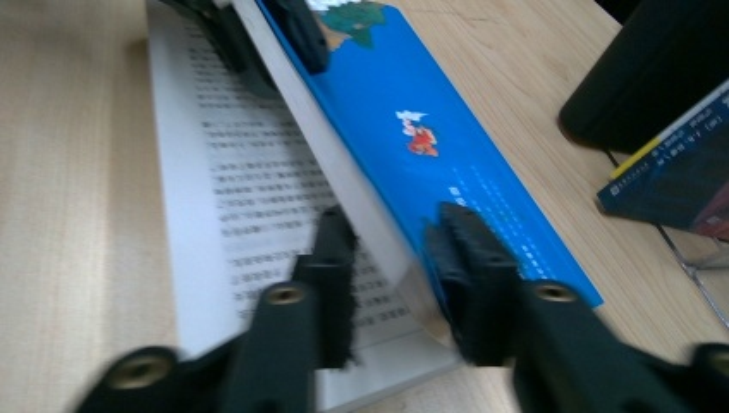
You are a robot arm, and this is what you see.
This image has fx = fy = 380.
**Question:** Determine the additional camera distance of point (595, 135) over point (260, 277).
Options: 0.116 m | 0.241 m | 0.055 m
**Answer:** 0.116 m

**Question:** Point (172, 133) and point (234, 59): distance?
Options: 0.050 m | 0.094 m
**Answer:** 0.050 m

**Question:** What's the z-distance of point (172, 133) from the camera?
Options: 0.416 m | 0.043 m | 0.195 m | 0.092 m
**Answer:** 0.195 m

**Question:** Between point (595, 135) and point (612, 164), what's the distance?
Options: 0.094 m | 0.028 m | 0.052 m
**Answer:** 0.028 m

